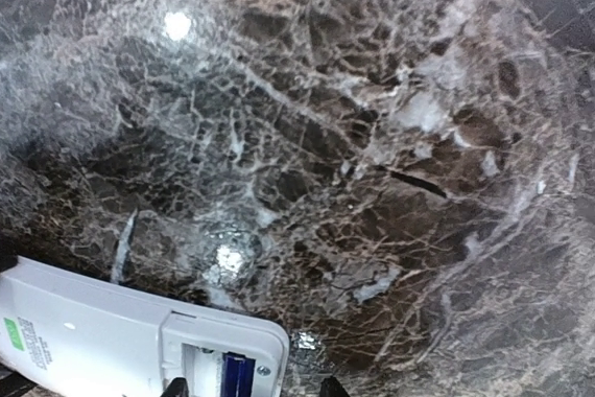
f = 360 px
- Suppose a tracker confused the two and placed the blue battery near <237, 367> at the green ECO sticker near <13, 328>'s location. In the image, is its error toward the left or right?
1) left
2) right
- 1)
- If the arm slides the green ECO sticker near <13, 328> to the left in the image, does that move it toward or away from the blue battery near <237, 367>?
1) toward
2) away from
- 2)
